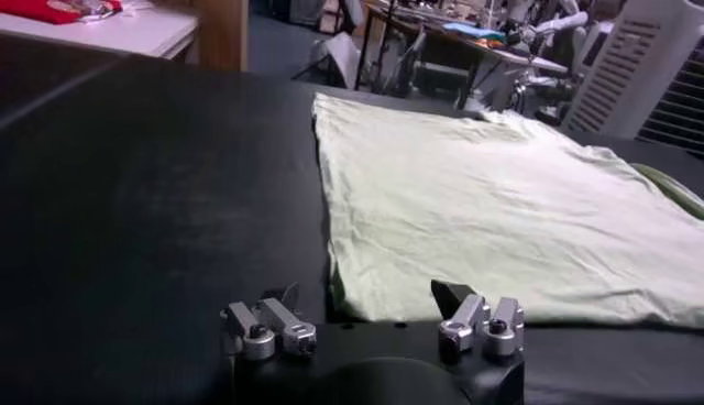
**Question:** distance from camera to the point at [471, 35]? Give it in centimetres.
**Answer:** 184.6 cm

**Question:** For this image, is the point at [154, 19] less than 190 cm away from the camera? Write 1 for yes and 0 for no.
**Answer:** 1

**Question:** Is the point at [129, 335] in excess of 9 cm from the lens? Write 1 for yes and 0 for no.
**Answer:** 1

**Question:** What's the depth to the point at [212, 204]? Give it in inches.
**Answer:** 12.3 in

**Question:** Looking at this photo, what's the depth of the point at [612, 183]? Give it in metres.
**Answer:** 0.545 m

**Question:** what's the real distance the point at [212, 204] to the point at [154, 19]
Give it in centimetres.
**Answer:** 78.3 cm

